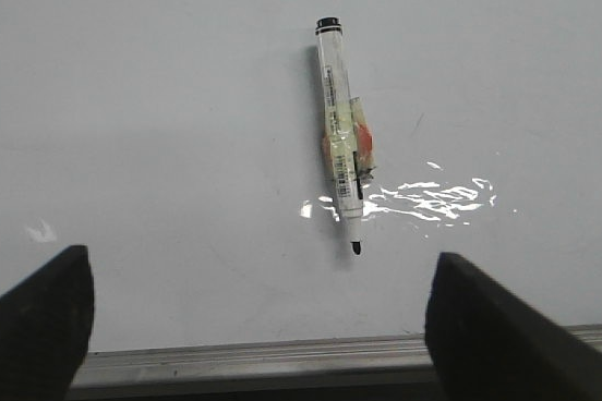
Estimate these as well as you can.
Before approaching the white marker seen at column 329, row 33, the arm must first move 4.2 cm right and 1.7 cm up.
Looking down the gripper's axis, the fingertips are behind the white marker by 21.5 cm.
